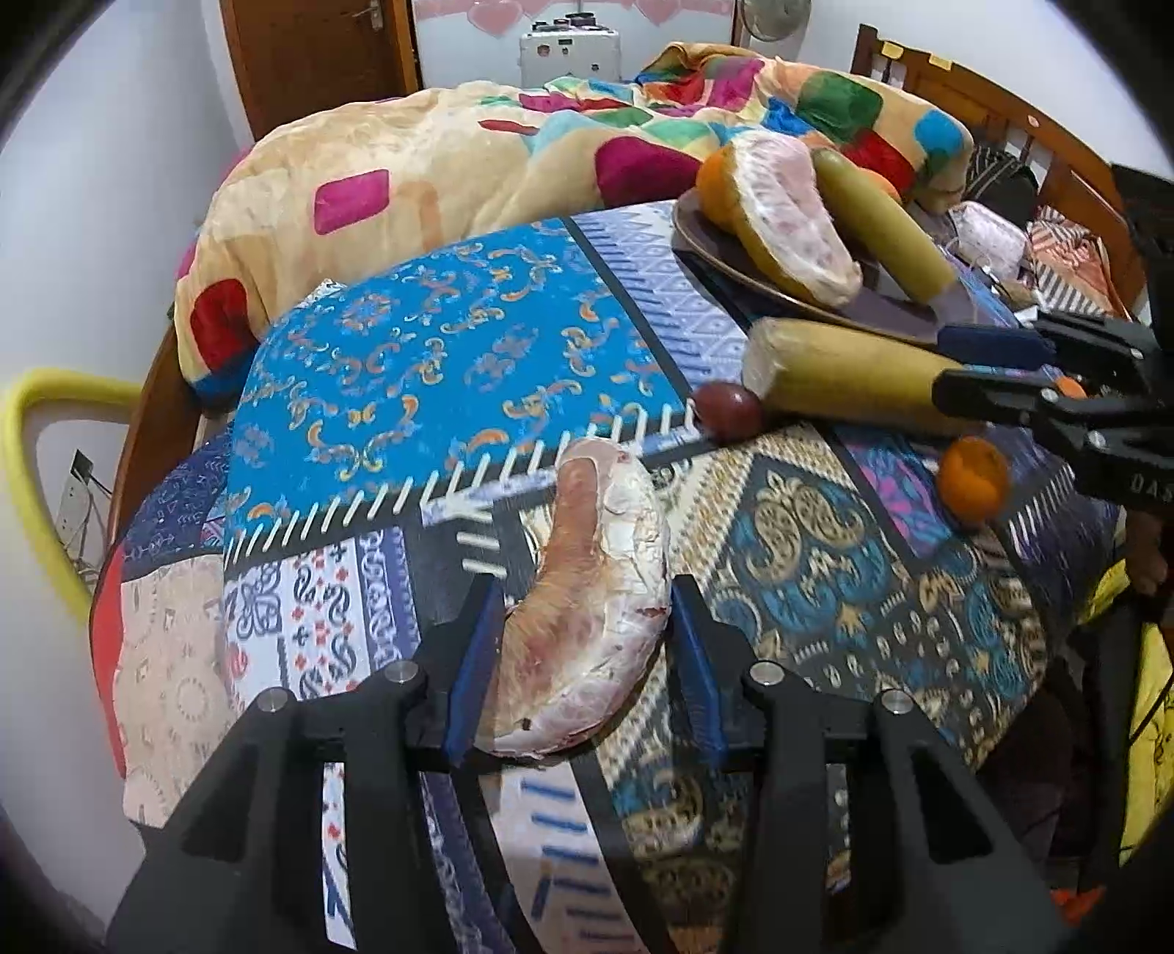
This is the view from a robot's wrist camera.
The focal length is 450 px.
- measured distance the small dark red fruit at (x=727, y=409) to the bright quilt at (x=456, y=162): 44cm.
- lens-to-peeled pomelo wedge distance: 11cm.
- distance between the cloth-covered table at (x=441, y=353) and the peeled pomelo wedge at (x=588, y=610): 14cm.
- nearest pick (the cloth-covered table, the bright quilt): The cloth-covered table.
